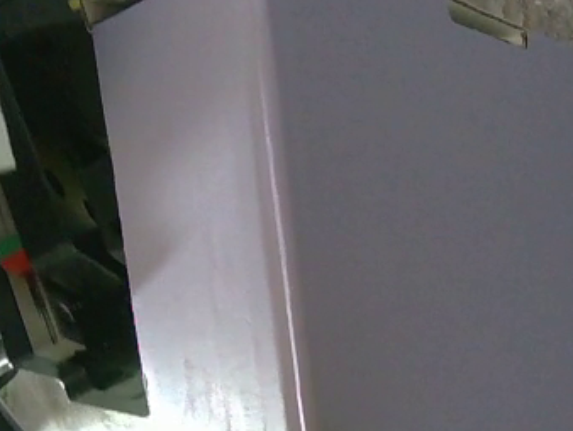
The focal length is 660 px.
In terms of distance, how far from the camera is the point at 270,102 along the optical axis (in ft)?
0.298

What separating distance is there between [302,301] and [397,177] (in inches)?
1.22

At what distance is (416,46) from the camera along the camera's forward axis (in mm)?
116

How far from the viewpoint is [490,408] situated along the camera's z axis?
0.409 ft

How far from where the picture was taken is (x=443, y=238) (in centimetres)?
11.8

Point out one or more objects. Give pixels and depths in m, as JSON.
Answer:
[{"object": "lavender box", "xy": [458, 207], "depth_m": 0.123}]

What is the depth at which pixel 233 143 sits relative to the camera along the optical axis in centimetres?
9.5

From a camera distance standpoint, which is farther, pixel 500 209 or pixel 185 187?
pixel 500 209

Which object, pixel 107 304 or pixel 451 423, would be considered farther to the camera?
pixel 107 304

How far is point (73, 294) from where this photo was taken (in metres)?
0.137

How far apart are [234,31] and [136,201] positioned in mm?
33

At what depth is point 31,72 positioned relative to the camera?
15.2 centimetres

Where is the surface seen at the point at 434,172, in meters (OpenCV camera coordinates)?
(0.026, -0.008, 0.118)

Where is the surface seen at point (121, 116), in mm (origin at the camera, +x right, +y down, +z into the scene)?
(-27, -16, 112)

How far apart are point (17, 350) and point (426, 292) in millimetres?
78

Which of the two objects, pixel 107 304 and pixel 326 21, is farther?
pixel 107 304

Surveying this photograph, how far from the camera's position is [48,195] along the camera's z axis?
0.130 meters

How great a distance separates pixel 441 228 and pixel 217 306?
1.73 inches
